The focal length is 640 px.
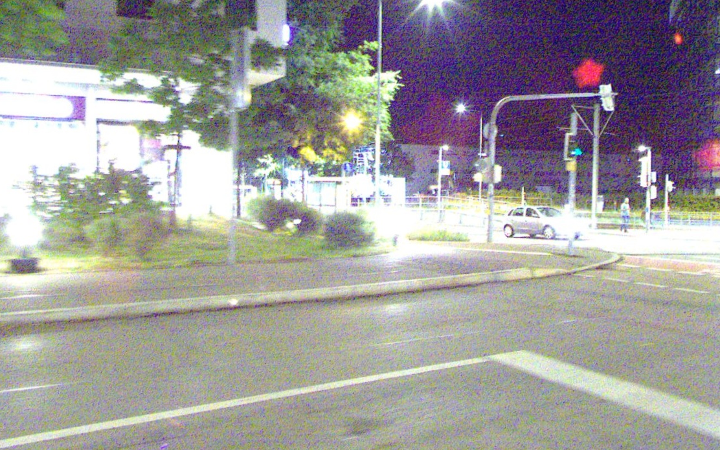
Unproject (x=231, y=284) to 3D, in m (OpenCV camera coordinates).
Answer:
(-1.75, 0.77, 8.57)

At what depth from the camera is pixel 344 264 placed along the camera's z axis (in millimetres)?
10884

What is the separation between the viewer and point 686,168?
7059cm

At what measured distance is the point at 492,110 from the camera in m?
23.6

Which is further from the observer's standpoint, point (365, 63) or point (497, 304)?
point (365, 63)

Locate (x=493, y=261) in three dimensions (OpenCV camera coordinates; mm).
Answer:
(2440, 636, 12052)

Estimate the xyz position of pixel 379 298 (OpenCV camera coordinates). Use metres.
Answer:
(0.23, 0.95, 8.64)

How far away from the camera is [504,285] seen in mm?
10474

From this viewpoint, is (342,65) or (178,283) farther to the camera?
(342,65)

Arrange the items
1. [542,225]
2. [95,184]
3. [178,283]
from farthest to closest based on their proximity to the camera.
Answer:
[542,225]
[95,184]
[178,283]

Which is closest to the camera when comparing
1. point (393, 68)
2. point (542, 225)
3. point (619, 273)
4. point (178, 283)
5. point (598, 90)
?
point (178, 283)

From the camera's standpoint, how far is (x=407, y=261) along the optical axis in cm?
1146

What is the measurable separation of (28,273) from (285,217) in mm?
10517

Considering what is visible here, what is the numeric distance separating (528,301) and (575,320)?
1.19 m

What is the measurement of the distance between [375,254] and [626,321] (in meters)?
5.25

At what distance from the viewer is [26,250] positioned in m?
10.7

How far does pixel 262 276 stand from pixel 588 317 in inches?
172

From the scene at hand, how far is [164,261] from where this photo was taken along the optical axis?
1012 cm

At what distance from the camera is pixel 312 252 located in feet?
39.2

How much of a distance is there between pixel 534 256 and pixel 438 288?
220 inches

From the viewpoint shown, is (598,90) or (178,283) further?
(598,90)

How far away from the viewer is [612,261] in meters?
14.8

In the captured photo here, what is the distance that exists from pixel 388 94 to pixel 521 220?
11160mm
